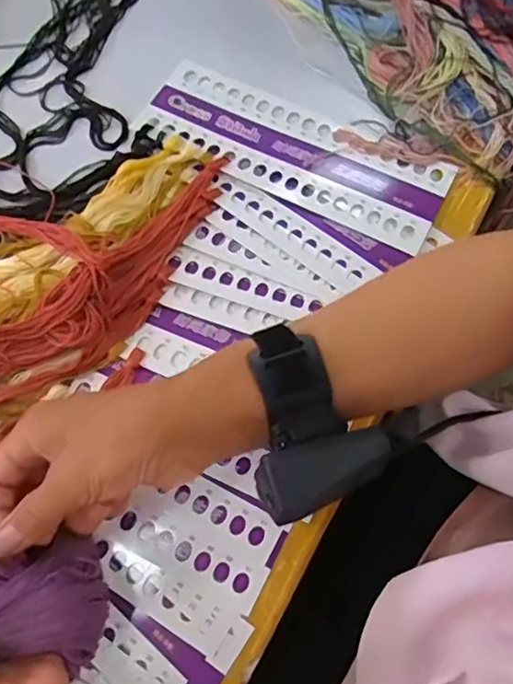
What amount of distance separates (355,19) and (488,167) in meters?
0.170

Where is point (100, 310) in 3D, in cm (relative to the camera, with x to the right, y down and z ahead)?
(-10.6, -2.1, 39.0)

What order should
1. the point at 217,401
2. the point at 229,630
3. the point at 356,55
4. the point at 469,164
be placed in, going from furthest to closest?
1. the point at 356,55
2. the point at 469,164
3. the point at 229,630
4. the point at 217,401

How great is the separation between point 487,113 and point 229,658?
1.386 ft

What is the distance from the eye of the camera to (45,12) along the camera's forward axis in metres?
0.511

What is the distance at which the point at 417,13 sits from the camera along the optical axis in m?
0.457

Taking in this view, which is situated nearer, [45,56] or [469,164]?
[469,164]

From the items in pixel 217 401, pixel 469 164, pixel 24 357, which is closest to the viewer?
pixel 217 401

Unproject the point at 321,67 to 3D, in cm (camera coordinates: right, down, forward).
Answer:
(5.4, -22.5, 47.2)

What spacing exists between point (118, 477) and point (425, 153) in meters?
0.331

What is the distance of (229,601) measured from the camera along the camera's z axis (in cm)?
33.8

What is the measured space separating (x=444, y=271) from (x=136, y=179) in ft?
0.795

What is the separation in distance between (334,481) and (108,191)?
269 millimetres

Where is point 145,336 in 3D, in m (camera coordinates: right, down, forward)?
(-0.078, -0.004, 0.398)

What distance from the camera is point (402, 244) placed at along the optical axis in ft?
1.348

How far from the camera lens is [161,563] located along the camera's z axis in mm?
347

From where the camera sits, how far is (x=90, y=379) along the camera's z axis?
390 millimetres

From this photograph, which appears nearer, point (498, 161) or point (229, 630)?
point (229, 630)

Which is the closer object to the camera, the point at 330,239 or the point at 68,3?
the point at 330,239

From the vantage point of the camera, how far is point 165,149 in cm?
44.2

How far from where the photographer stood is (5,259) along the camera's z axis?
403 millimetres

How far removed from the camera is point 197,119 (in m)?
0.461

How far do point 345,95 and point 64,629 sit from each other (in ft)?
1.406
